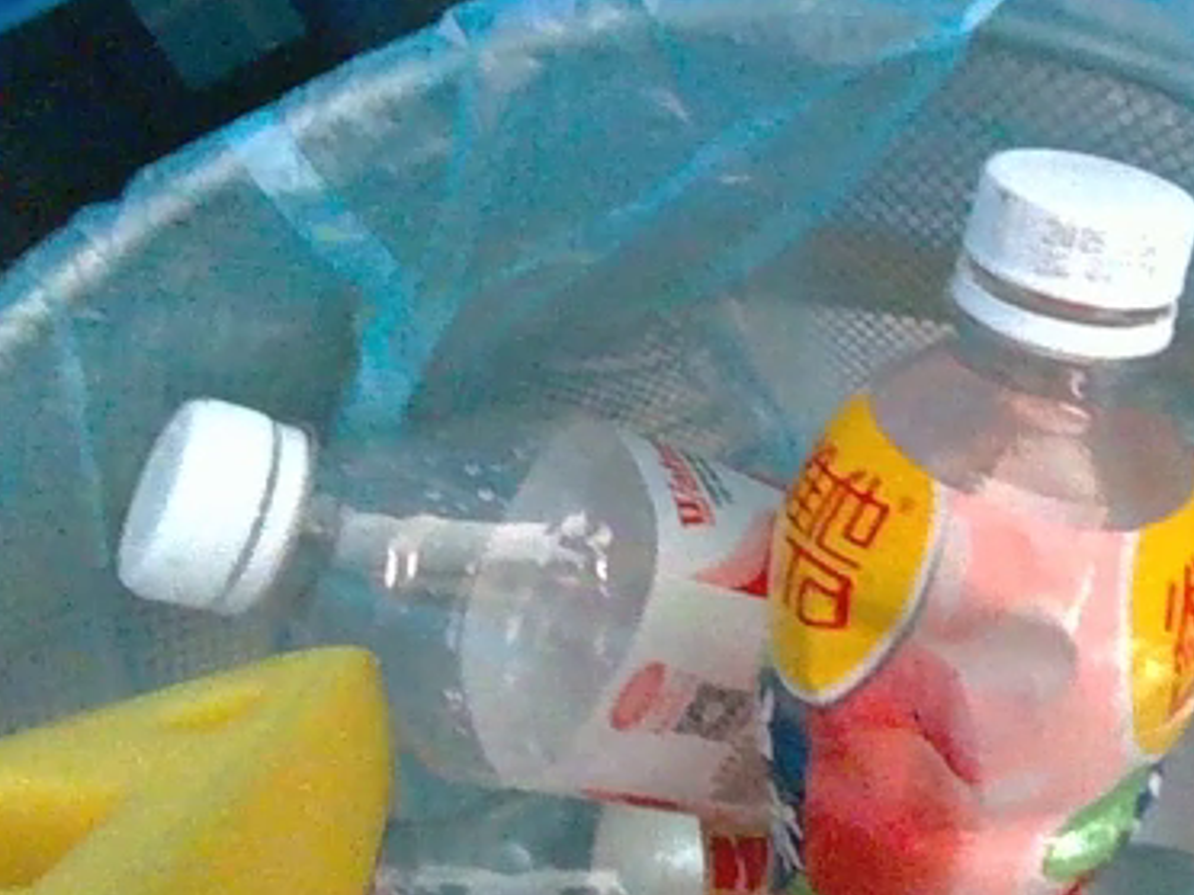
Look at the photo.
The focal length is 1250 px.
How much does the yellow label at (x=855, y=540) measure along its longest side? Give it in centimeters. 3.9
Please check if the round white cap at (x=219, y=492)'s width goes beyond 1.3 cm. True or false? True
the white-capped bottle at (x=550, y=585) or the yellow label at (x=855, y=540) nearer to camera yellow label
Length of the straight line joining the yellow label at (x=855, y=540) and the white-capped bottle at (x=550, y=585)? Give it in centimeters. 6.5
